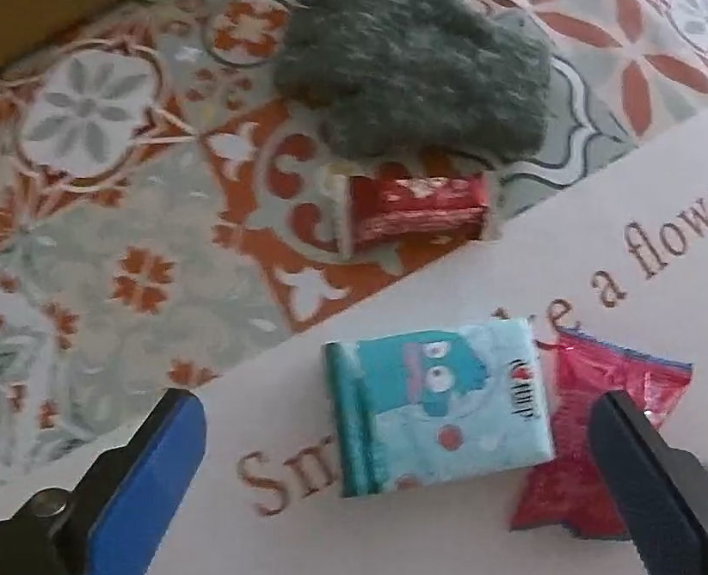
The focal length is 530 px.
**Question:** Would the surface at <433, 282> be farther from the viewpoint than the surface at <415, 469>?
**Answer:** yes

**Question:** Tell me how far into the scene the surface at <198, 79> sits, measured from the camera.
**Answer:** roughly 23.2 cm

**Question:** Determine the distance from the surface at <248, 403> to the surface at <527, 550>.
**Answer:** roughly 12.1 cm

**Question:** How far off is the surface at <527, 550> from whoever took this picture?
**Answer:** roughly 17.8 cm

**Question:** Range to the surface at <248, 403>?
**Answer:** roughly 19.3 cm

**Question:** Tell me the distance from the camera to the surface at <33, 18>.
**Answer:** roughly 21.5 cm

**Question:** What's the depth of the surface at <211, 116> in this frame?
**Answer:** roughly 22.6 cm

